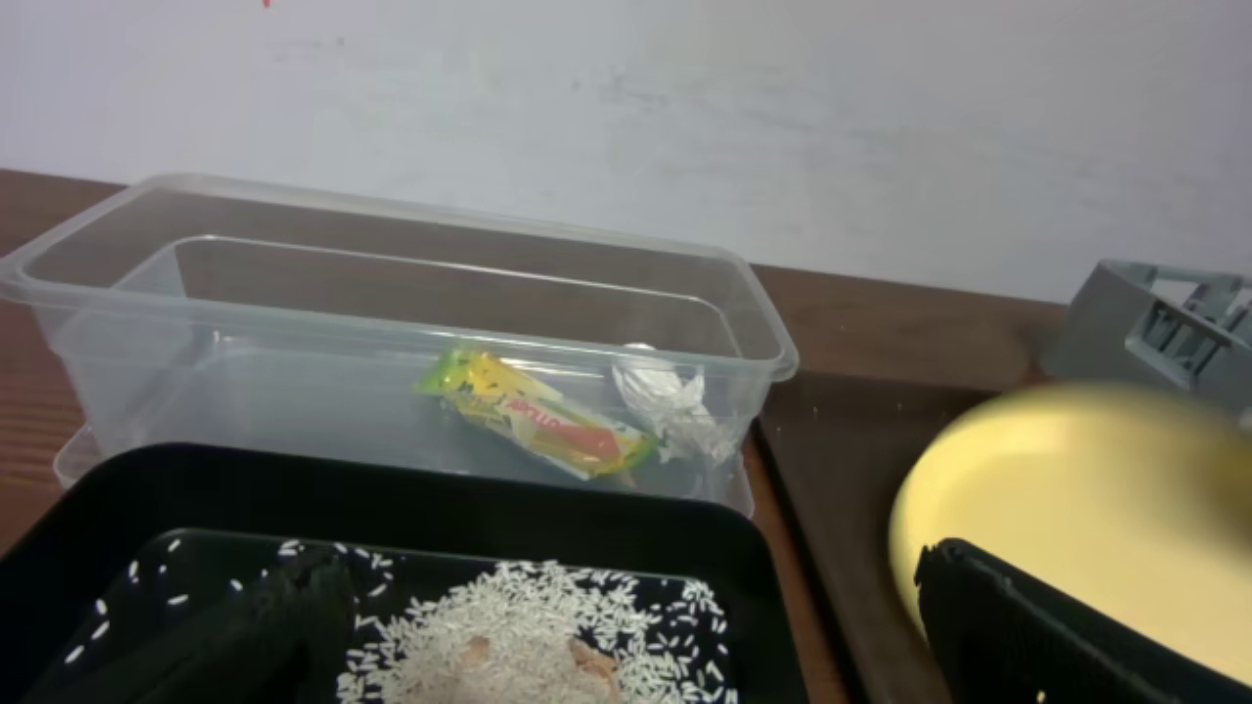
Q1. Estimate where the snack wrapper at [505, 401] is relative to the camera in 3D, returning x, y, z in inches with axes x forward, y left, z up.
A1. 10.6, 2.1, -0.8

